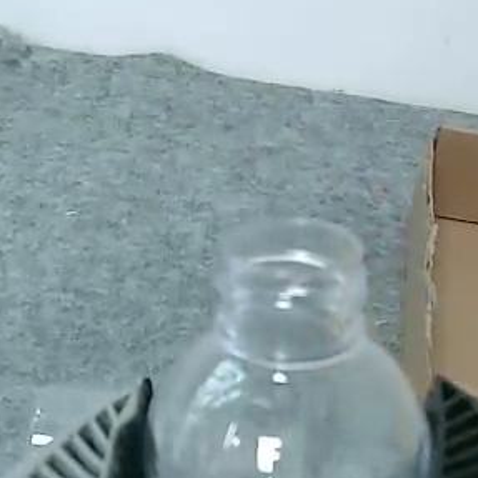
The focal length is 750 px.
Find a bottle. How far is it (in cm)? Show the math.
Location: (288, 462)
Edges: (149, 447), (428, 447)
Size in the image = 428 - 149 = 279 px
True size ≈ 4.2 cm
Distance = focal length × true size / size in the image = 750 × 4.2 / 279 = 11.3 cm
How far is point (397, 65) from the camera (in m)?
0.510
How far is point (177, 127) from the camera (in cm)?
44.7
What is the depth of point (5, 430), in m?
0.286
